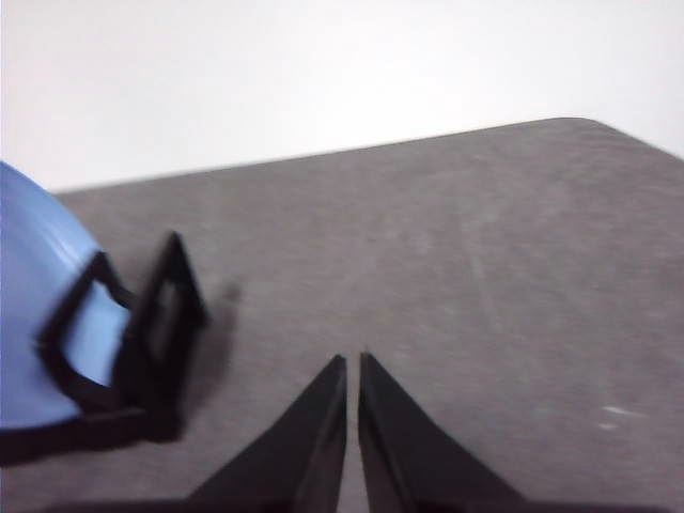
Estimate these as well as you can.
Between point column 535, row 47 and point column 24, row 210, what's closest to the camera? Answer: Point column 24, row 210.
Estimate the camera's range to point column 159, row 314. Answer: About 300 mm.
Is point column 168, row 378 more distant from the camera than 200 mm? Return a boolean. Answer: True
